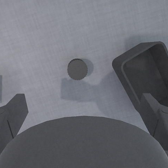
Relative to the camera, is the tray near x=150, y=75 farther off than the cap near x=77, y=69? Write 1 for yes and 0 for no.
1
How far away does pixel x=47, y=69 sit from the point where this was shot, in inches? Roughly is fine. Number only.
8
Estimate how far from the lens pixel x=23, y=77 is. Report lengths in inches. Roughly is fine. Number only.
8
